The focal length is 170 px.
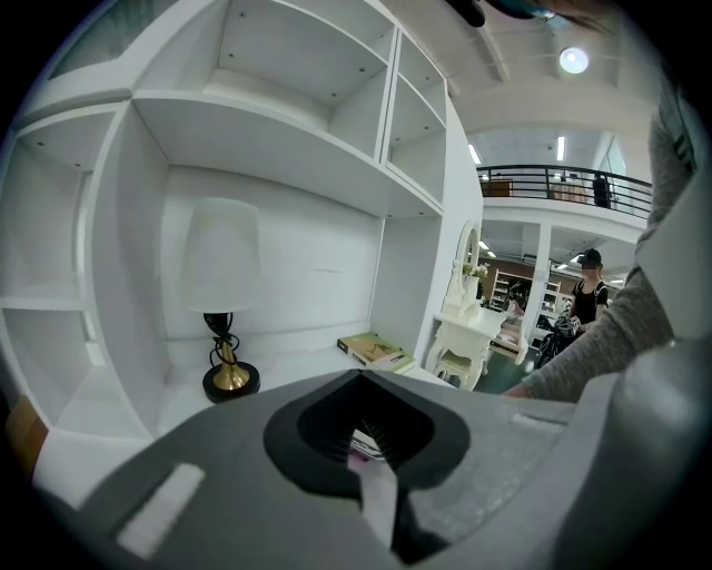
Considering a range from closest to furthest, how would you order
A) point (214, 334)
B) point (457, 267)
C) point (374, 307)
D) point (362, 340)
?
point (214, 334) < point (362, 340) < point (374, 307) < point (457, 267)

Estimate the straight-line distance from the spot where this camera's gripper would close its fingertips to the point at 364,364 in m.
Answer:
0.42

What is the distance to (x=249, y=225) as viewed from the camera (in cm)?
23.7

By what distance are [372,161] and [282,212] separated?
0.27 meters

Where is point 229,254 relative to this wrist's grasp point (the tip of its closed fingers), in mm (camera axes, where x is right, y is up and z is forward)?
(-200, 101, 102)

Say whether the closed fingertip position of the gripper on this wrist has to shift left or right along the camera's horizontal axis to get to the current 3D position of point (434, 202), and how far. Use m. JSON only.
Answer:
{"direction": "right", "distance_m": 0.202}

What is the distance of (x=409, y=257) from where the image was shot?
549mm

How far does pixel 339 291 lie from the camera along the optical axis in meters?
0.59

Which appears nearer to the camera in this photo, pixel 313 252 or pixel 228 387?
pixel 228 387

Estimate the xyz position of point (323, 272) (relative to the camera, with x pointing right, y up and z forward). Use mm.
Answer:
(-113, 46, 529)

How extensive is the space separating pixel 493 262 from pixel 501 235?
4.879ft

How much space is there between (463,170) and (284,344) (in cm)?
167.2

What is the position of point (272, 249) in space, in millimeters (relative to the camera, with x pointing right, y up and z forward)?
(-231, 98, 415)

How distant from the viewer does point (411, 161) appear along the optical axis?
0.51 metres

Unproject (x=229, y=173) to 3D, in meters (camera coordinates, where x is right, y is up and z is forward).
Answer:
(-0.307, 0.271, 0.297)

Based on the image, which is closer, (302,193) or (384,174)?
(384,174)

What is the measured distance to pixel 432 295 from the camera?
523 mm

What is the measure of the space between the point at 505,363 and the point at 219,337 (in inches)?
125.92

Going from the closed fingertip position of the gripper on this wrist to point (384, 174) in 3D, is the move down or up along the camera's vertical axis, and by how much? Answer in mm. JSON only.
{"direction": "up", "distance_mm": 272}

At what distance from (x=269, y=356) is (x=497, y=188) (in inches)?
184.79

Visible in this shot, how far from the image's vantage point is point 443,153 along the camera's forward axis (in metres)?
0.42

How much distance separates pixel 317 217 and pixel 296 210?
0.07 m

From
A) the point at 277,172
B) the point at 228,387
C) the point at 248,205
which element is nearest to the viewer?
the point at 248,205

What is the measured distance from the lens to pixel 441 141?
414 millimetres

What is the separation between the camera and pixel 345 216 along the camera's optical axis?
1.750 feet

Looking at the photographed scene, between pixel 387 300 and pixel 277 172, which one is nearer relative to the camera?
pixel 277 172

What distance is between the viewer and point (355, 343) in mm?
583
